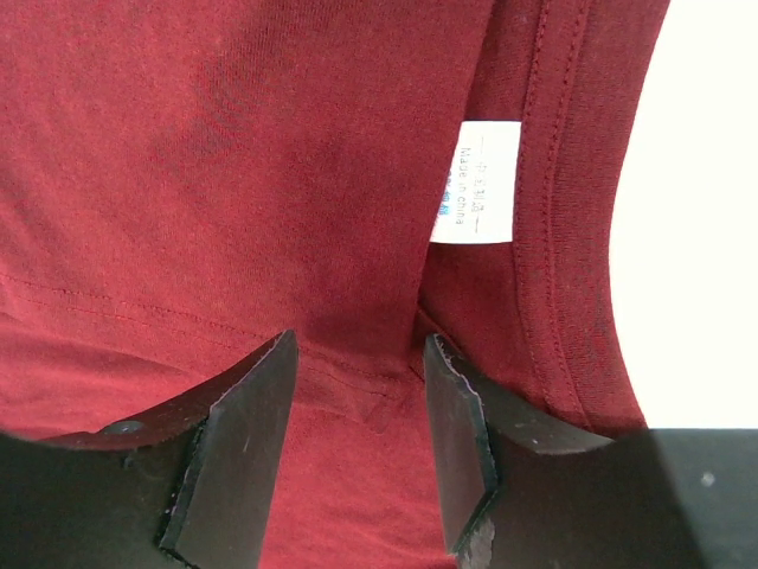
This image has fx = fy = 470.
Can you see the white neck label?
Yes

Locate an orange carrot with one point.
I'd need a view that shows the orange carrot, and this one doesn't.

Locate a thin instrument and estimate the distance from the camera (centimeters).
There isn't a thin instrument in this view.

